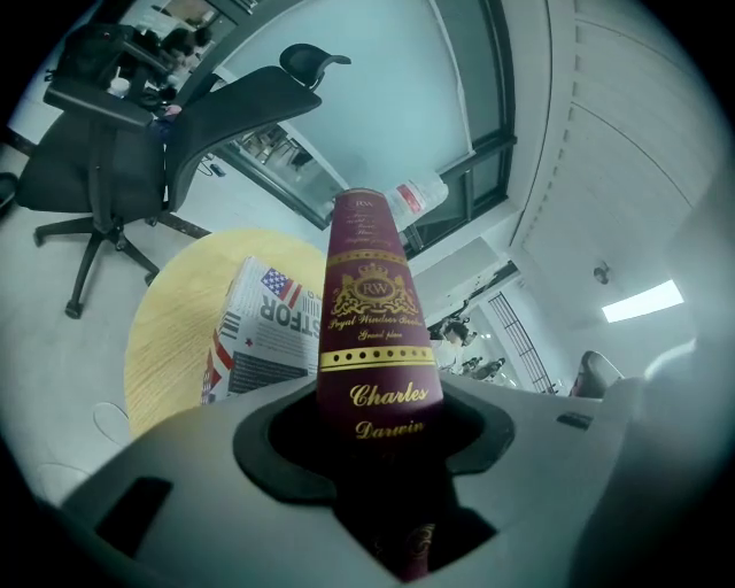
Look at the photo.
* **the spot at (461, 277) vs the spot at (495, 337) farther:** spot at (495, 337)
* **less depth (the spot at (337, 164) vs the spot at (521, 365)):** spot at (337, 164)
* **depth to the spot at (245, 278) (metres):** 0.17
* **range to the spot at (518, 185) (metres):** 1.53
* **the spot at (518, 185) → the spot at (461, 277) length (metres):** 1.39
